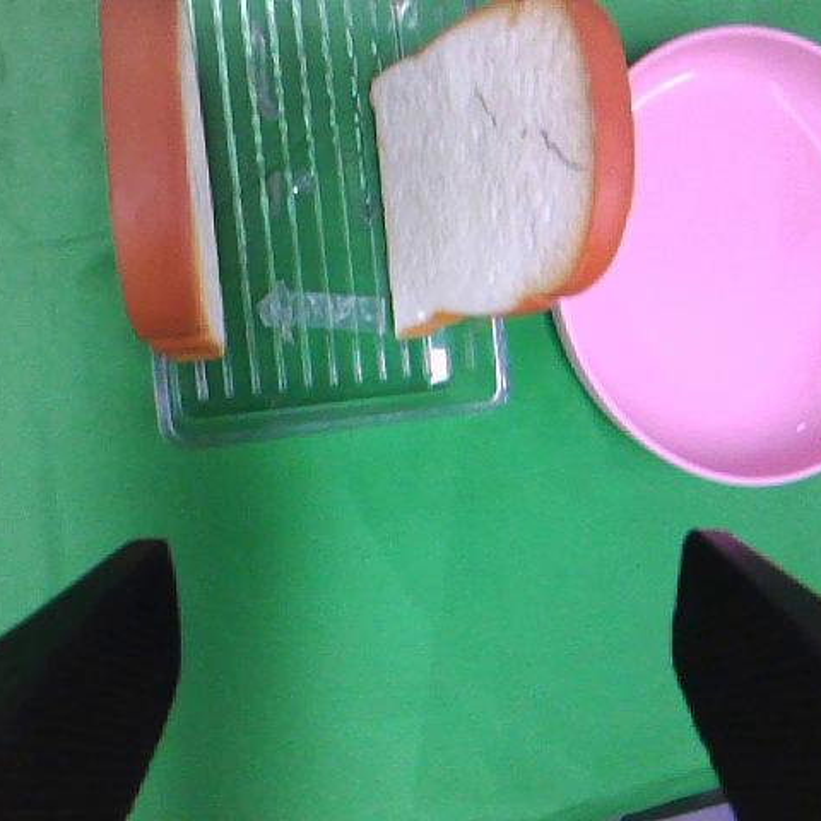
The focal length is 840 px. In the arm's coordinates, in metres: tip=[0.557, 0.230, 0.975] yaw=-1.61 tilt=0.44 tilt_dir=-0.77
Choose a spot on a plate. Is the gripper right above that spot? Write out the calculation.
Plate: pixel (748, 337)
Where the gripper would land: (236, 424)
Error right in the image ~ 0.251 m
Error up in the image ~ 0.040 m
Image right, in the arm's axes = (cos(yaw), sin(yaw)) = (cos(-1.61), sin(-1.61)) = (-0.039, -0.999)
Image up, in the arm's axes = (-sin(yaw), cos(yaw)) = (0.999, -0.039)
Move = error right * image right + error up * image up = 0.251 * (-0.039, -0.999) + 0.040 * (0.999, -0.039) = (0.030, -0.252) m
New position = tip + move = (0.557, 0.230) + (0.030, -0.252) = (0.587, -0.022) m
Length of the move = sqrt(0.030**2 + (-0.252)**2) = 0.254 m
Lined up (within 0.02 m)? 0.254 >= 0.02, so no
